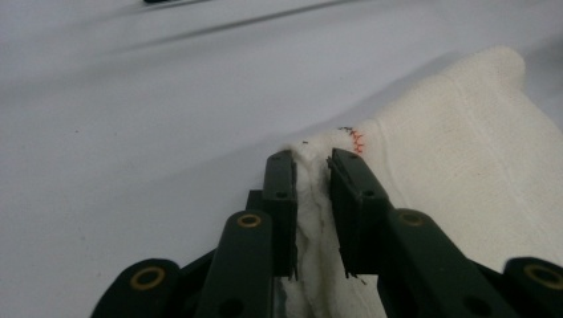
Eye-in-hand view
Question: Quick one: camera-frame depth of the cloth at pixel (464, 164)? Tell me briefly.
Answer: Estimated at 10.7 cm.

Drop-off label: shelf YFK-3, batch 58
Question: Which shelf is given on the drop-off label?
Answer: The label gives shelf YFK-3.

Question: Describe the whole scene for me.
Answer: A black gripper is pinching a fold of cream-coloured cloth lying on a plain, pale surface. The cloth has some red and dark stitching near the gripper's fingertips. Part of a dark object is visible at the top edge of the view.

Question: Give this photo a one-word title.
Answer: Grasp

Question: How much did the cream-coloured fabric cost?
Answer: The photo doesn't show what the fabric cost, so I can't tell.

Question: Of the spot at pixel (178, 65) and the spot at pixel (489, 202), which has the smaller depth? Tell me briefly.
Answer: Going with the spot at pixel (489, 202).

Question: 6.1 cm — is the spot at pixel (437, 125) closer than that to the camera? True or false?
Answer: False

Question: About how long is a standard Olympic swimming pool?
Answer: A standard Olympic swimming pool is 50 metres long.

